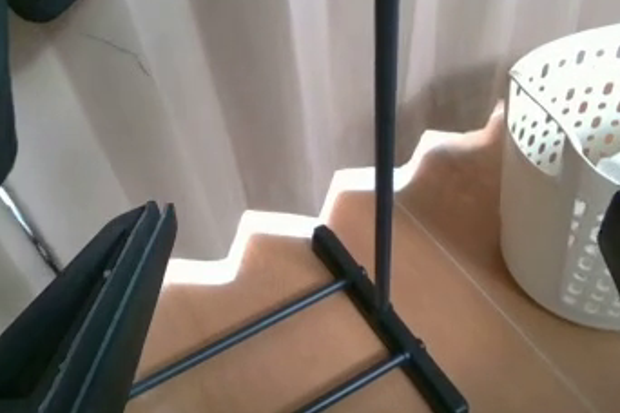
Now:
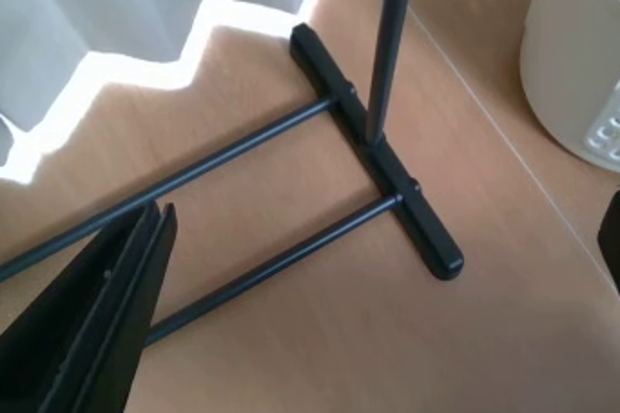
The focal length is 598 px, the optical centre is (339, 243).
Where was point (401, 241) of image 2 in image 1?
[412, 395]
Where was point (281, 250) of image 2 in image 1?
[306, 406]
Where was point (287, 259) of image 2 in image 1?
[311, 411]
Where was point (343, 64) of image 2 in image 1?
[355, 253]
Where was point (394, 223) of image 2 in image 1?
[404, 379]
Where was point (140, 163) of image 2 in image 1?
[187, 338]
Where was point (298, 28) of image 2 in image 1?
[318, 228]
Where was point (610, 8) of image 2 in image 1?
[546, 183]
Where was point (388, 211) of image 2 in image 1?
[398, 367]
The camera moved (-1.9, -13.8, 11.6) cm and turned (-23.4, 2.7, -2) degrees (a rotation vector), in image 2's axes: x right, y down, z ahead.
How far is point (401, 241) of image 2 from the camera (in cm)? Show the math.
Match in image 1: (412, 395)
Lens distortion: small
Corrected for the turn = (412, 395) rotated by (23.4, -2.7, 2) degrees = (381, 149)
Parallax in y = 149 − 241 = -92 px
Pixels from centre = 149 − 243 = -94 px
Depth = (focal length × move down − pixels from centre × move ahead) / parallax = (598 × (-13.8) − (-94) × 11.6) / (-92) = (-8252.4 − (-1090.4)) / (-92) = -7162 / (-92) = 77.8 cm
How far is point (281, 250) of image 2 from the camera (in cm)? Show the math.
Match in image 1: (306, 406)
Lens distortion: small
Corrected for the turn = (306, 406) rotated by (23.4, -2.7, 2) degrees = (277, 156)
Parallax in y = 156 − 250 = -94 px
Pixels from centre = 156 − 243 = -87 px
Depth = (focal length × move down − pixels from centre × move ahead) / parallax = (598 × (-13.8) − (-87) × 11.6) / (-94) = (-8252.4 − (-1009.2)) / (-94) = -7243.2 / (-94) = 77.1 cm
